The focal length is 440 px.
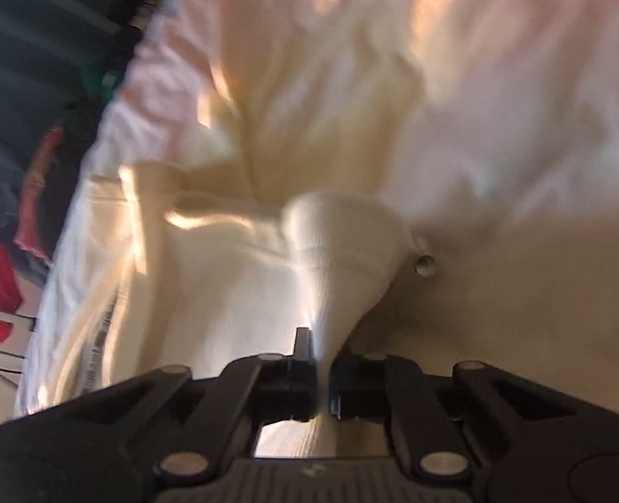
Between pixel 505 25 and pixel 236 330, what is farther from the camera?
pixel 236 330

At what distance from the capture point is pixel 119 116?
0.514 metres

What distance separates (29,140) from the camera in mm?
1278

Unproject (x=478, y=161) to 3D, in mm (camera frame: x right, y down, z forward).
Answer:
(69, -36, 168)

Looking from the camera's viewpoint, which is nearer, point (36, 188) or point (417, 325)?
point (417, 325)

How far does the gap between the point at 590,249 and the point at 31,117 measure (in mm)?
1612

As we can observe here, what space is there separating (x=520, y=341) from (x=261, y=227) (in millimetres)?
146

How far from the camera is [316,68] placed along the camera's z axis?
0.890 feet

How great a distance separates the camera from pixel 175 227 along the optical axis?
273 millimetres

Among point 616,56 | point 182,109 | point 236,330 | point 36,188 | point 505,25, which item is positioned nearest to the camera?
point 616,56

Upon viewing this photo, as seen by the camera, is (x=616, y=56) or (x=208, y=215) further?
(x=208, y=215)

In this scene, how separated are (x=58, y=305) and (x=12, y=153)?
1.056 metres

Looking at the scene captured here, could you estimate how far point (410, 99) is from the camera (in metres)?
0.207

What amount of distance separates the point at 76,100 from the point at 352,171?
1.406m

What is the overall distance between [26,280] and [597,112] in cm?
153.2

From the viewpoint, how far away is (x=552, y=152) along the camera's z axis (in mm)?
143

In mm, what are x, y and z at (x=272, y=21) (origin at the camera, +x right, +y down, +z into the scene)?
(-31, -186, 324)

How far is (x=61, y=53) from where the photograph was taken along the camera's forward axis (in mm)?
1246

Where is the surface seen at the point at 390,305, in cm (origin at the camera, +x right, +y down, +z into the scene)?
(3.3, 2.2, 17.6)

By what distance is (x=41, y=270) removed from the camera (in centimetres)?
128.1

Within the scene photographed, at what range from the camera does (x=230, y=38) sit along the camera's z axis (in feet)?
1.140

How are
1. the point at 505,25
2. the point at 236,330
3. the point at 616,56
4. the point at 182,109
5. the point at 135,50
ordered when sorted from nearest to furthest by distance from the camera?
the point at 616,56
the point at 505,25
the point at 236,330
the point at 182,109
the point at 135,50

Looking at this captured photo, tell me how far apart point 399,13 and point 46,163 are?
1286 millimetres
